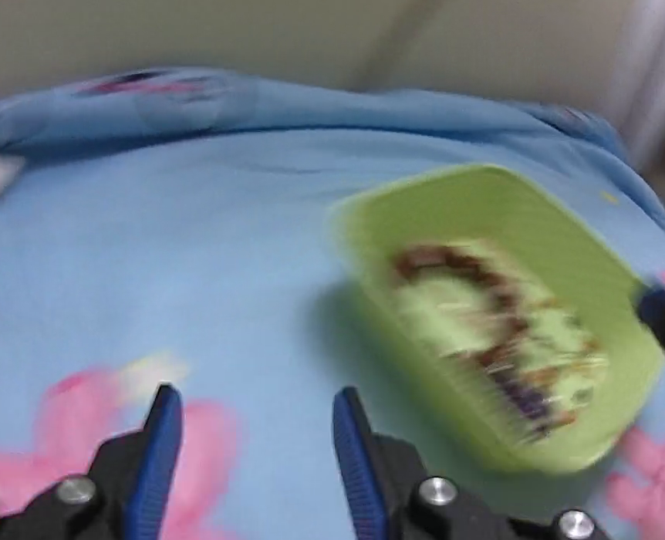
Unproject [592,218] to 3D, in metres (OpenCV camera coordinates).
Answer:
(0.255, -0.051, 0.413)

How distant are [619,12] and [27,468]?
726 mm

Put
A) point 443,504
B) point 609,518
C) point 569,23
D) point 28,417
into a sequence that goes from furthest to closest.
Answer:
point 569,23 > point 609,518 > point 28,417 > point 443,504

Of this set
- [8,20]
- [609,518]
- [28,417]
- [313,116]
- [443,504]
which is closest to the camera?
[443,504]

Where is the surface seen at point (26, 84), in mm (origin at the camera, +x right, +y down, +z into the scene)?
(-216, -141, 275)

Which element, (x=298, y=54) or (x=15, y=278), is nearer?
(x=15, y=278)

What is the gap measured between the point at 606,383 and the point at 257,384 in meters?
0.21

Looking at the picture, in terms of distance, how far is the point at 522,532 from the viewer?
0.241 feet

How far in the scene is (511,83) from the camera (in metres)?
0.48

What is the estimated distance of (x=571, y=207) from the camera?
416 mm

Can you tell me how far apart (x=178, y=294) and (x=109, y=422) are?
8.1 centimetres

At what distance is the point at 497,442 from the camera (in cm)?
18.6

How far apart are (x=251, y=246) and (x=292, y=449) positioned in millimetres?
127

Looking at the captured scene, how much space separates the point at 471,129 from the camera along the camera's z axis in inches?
17.20

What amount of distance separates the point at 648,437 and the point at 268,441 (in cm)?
24.3

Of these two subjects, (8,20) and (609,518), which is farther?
(8,20)

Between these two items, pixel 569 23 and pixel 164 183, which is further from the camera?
pixel 569 23

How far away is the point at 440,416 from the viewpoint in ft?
0.73

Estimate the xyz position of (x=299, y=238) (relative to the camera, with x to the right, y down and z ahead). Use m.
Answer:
(-0.020, -0.019, 0.292)

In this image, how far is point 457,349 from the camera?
0.835 ft

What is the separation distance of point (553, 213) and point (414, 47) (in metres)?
0.21

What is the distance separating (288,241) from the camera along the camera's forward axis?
289mm

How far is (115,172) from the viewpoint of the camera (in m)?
0.30
